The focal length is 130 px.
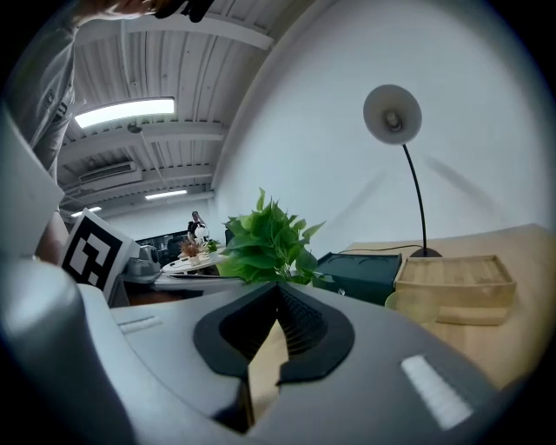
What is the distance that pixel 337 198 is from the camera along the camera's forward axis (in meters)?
0.749

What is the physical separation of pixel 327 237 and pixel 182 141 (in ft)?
9.367

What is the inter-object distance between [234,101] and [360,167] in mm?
1997

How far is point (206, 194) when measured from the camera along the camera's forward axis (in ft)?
12.117

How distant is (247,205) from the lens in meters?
1.840

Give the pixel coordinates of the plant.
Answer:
(270,239)

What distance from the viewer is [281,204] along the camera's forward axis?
3.940 ft

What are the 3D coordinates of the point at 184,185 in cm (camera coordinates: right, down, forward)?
(-281.6, -102.1, 352.1)

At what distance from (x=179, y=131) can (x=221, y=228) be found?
2.543 metres

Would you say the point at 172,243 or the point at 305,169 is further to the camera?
the point at 172,243

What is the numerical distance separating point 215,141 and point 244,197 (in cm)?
154.1

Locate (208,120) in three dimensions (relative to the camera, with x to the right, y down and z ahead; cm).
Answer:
(-110.3, -159.7, 170.2)

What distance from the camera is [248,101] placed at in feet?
4.046

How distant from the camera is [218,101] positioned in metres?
1.410

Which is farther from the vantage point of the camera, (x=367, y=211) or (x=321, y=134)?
(x=321, y=134)

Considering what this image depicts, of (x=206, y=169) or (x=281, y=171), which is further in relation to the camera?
(x=206, y=169)

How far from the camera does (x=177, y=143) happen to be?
195.5cm

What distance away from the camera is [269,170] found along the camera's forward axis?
1241 millimetres
